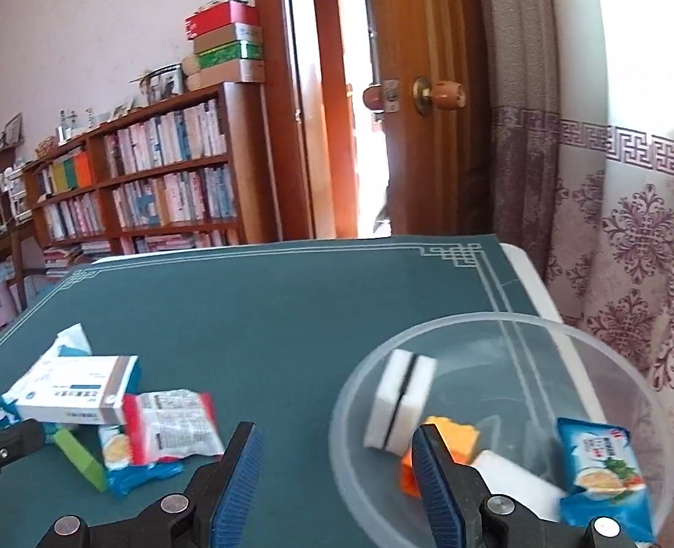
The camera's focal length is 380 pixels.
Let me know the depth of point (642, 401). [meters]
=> About 0.19 m.
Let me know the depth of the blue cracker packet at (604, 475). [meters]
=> About 0.14 m.
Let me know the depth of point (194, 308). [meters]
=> About 0.43 m.
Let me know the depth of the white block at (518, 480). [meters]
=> About 0.16 m.
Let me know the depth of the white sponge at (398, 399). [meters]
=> About 0.20 m.
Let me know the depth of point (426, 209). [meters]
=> About 0.68 m.
